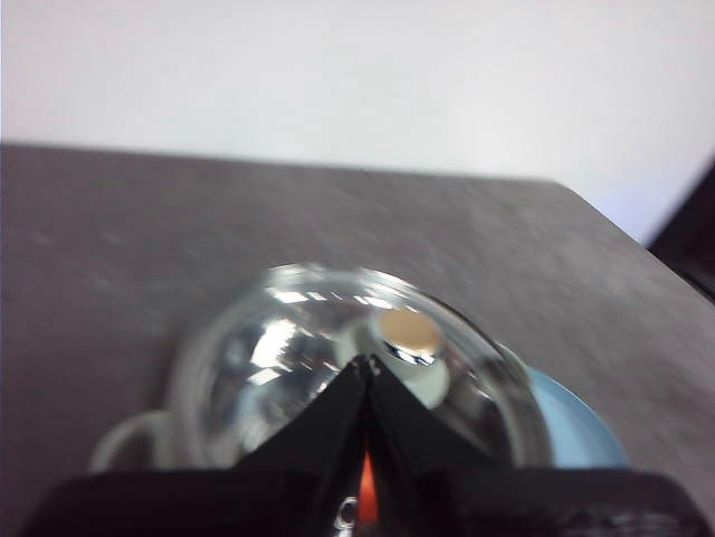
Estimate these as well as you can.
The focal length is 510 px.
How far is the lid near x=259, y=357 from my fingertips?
0.246 m
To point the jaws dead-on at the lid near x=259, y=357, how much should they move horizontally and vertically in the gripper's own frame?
left: 0.076 m, down: 0.115 m
